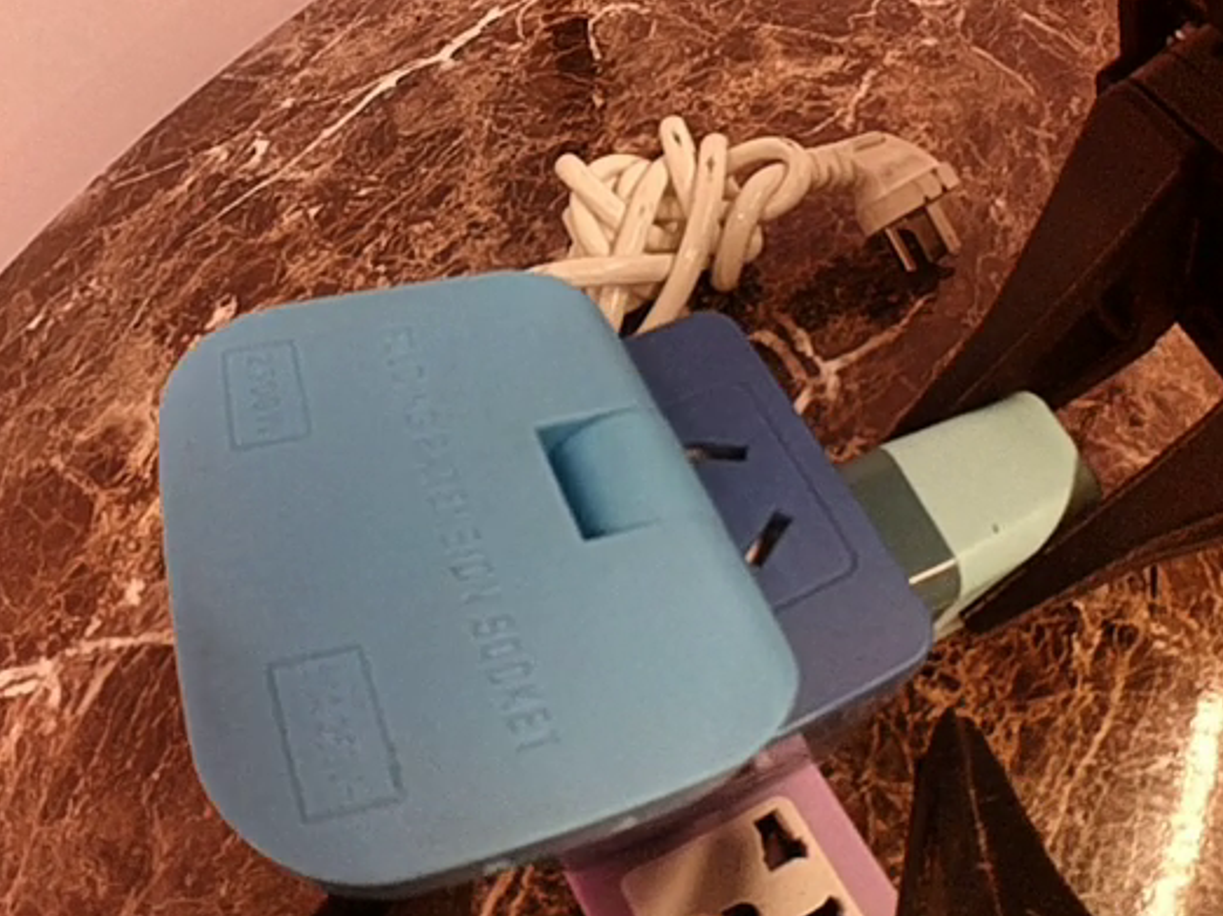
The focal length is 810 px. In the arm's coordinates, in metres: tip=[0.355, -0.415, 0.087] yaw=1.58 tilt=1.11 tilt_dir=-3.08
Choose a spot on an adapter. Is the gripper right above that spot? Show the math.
Adapter: pixel (479, 640)
Going straight down, the gripper lands at: (627, 799)
Offset right in the picture ≈ -0.008 m
Offset up in the picture ≈ 0.007 m
Picture right, in the arm's axes = (cos(yaw), sin(yaw)) = (cos(1.58), sin(1.58)) = (-0.009, 1.000)
Picture up, in the arm's axes = (-sin(yaw), cos(yaw)) = (-1.000, -0.009)
Move = offset right * picture right + offset up * picture up = -0.008 * (-0.009, 1.000) + 0.007 * (-1.000, -0.009) = (-0.007, -0.008) m
Goal = tip + move = (0.355, -0.415) + (-0.007, -0.008) = (0.348, -0.423) m
Distance to move = sqrt((-0.007)^2 + (-0.008)^2) = 0.011 m
Lined up (within 0.02 m)? 0.011 < 0.02, so yes
